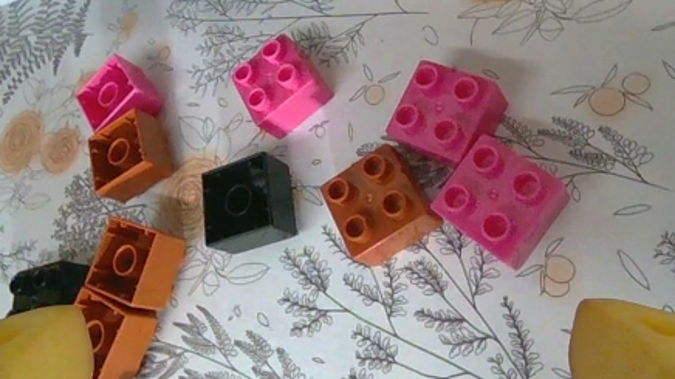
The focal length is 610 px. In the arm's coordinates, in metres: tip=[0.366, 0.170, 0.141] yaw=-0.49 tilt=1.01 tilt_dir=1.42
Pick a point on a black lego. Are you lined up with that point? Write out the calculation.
Black lego: pixel (246, 200)
Going straight down, the gripper lands at: (513, 373)
Offset right in the picture: about -0.088 m
Offset up in the picture: about 0.065 m
Picture right, in the arm's axes = (cos(yaw), sin(yaw)) = (cos(-0.49), sin(-0.49)) = (0.882, -0.471)
Picture up, in the arm's axes = (-sin(yaw), cos(yaw)) = (0.471, 0.882)
Move = offset right * picture right + offset up * picture up = -0.088 * (0.882, -0.471) + 0.065 * (0.471, 0.882) = (-0.047, 0.099) m
Target = tip + move = (0.366, 0.170) + (-0.047, 0.099) = (0.319, 0.269) m
Distance to move = sqrt((-0.047)^2 + 0.099^2) = 0.110 m
Lined up (within 0.02 m)? 0.110 >= 0.02, so no
